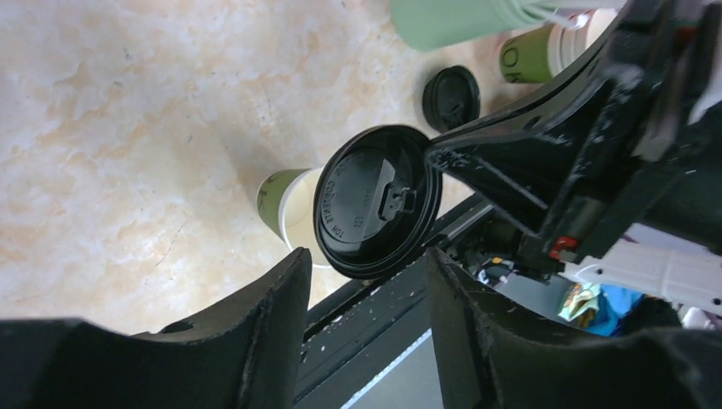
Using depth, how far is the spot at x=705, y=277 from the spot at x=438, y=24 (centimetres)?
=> 37.7 centimetres
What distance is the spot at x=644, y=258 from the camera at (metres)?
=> 0.402 metres
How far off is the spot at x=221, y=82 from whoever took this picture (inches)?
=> 13.7 inches
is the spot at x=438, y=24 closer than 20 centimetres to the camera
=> no
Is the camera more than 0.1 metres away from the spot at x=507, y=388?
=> no
